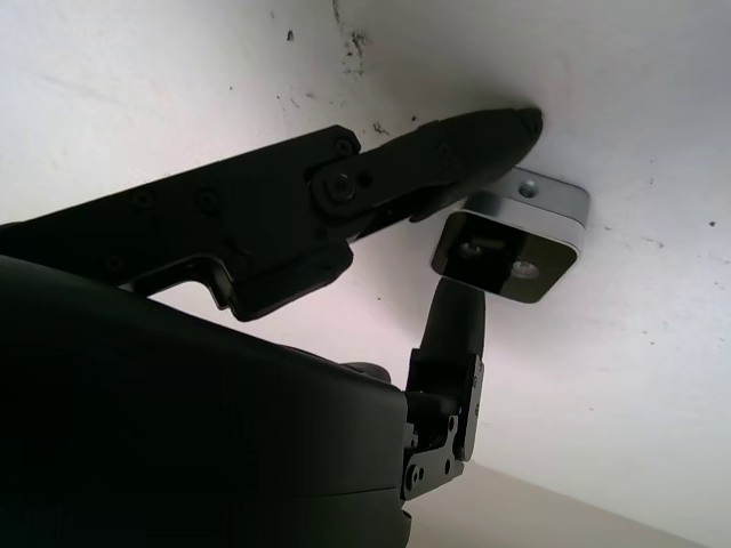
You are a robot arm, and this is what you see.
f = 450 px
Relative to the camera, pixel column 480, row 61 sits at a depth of 11.3cm.
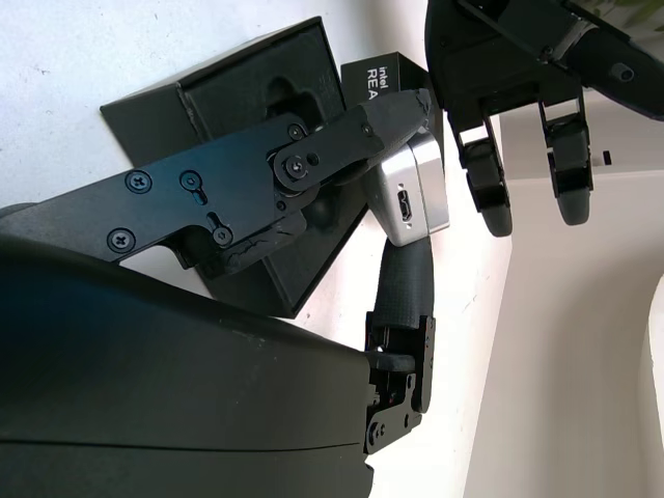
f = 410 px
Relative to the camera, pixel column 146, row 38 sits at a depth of 14.6cm.
